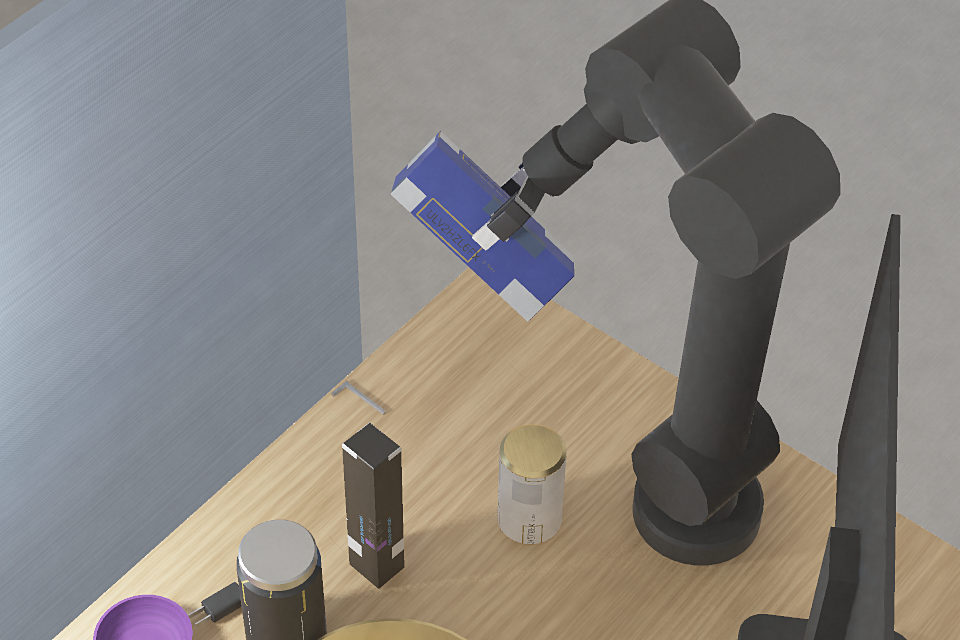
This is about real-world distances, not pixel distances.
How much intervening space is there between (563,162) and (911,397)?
4.045 feet

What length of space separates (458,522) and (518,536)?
0.068 meters

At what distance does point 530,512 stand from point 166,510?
0.619m

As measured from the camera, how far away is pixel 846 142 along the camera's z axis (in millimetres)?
3472

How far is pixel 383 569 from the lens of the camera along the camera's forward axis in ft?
6.862

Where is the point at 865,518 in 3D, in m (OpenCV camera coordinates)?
(0.329, 0.169, 1.802)

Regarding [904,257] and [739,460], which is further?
[904,257]

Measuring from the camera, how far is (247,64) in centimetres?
220.7

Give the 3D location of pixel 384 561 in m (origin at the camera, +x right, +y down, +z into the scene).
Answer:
(-0.094, 0.238, 2.083)

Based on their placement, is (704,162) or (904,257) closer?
(704,162)

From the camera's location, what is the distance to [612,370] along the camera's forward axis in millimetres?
2297

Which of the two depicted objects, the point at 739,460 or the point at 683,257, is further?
the point at 683,257

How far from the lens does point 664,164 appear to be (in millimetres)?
3434

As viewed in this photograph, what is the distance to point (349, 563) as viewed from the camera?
2126 mm

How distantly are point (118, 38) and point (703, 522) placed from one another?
0.733 m

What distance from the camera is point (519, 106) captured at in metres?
3.518

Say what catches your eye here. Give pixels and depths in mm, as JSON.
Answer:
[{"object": "hex key", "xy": [358, 394], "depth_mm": 2266}, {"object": "charger", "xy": [219, 604], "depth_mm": 2077}]

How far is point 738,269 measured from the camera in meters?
1.787
